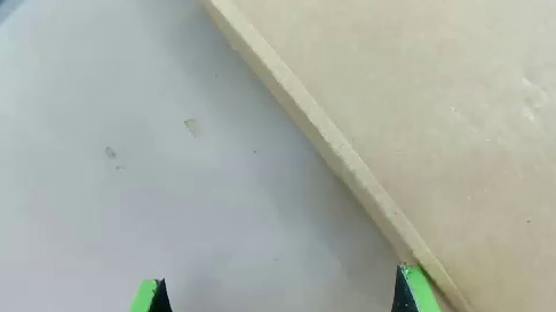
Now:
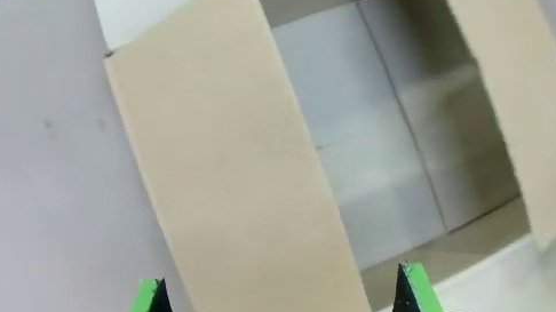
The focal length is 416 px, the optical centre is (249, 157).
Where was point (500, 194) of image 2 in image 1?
out of view
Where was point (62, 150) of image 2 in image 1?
[141, 184]
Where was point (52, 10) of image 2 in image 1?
[77, 9]
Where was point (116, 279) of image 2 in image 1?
out of view
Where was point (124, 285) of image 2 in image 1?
out of view
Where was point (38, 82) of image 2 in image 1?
[81, 102]
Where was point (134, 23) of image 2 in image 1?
out of view
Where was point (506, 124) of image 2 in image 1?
out of view
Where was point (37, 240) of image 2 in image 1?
out of view
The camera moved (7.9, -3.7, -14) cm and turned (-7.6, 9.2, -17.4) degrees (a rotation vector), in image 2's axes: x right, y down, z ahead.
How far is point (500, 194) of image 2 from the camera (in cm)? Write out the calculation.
Same point in image 1: out of view, so can't triangulate
Estimated depth ≈ 38.1 cm
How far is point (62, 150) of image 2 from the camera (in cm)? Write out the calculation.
Same point in image 1: (141, 184)
Lens distortion: too large to triangulate
Estimated depth ≈ 38.7 cm
